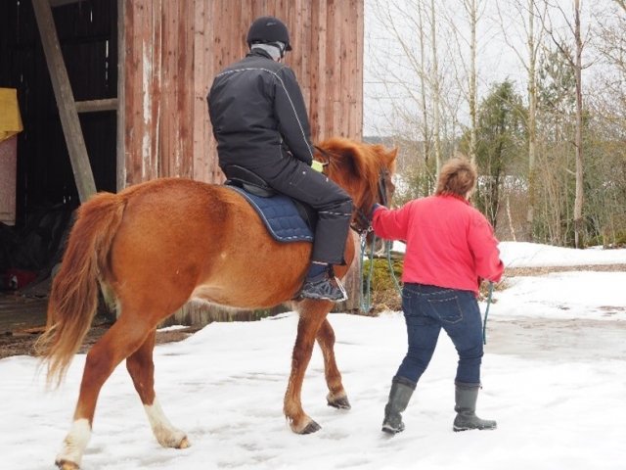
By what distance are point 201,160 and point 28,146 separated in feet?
18.9

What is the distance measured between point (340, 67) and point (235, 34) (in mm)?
1823

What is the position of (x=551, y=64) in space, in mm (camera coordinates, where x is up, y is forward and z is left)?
(9051, 40094, -12631)

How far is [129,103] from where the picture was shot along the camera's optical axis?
788 cm

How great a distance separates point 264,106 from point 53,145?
373 inches

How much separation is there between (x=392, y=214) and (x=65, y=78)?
206 inches

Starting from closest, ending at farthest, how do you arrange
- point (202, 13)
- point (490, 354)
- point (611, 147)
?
point (490, 354) < point (202, 13) < point (611, 147)

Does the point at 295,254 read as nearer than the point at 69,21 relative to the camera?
Yes

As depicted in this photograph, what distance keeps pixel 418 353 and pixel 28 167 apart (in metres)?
10.3

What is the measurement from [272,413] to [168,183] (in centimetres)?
179

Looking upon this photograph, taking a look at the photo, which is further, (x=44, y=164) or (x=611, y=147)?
(x=611, y=147)

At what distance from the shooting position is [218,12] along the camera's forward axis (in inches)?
340

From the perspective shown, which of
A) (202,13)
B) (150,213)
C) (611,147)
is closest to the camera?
(150,213)

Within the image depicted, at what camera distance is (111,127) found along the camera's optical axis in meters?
12.4

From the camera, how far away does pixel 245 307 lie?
4453mm

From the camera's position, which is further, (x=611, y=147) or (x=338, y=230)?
(x=611, y=147)

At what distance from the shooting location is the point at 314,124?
9.84 m

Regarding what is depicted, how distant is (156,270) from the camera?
12.4 ft

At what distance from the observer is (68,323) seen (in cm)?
381

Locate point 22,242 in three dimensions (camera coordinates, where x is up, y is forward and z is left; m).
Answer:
(-0.11, 11.51, 4.41)

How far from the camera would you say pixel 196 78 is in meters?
8.40

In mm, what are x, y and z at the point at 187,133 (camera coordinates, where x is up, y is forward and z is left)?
(1115, 8328, 1385)

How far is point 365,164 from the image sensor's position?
5.05 meters
